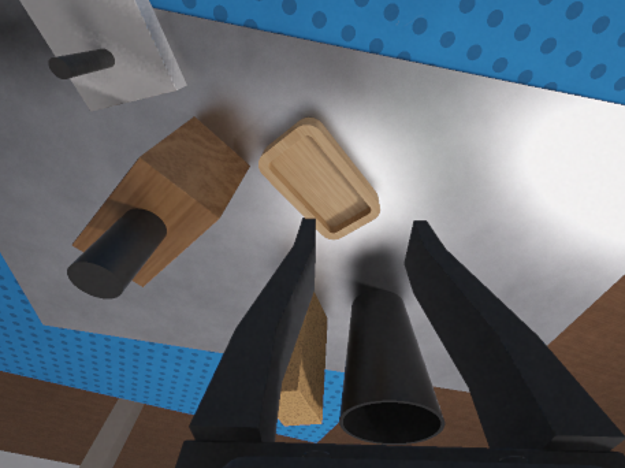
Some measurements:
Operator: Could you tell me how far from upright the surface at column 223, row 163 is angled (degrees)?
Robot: 0 degrees
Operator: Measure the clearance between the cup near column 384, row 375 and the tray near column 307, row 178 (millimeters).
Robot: 86 millimetres
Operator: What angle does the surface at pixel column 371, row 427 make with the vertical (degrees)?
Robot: 7 degrees
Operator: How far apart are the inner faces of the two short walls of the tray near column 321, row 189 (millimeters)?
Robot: 80 millimetres
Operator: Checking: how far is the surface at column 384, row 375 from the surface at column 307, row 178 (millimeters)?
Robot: 162 millimetres
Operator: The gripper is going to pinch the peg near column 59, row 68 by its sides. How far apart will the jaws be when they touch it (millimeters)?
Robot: 11 millimetres
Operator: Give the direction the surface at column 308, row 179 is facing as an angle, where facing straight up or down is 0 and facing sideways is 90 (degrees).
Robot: 0 degrees
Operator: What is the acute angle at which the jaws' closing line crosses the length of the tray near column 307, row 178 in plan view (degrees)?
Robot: 51 degrees
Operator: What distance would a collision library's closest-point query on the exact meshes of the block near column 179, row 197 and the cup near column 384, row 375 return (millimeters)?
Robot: 164 millimetres
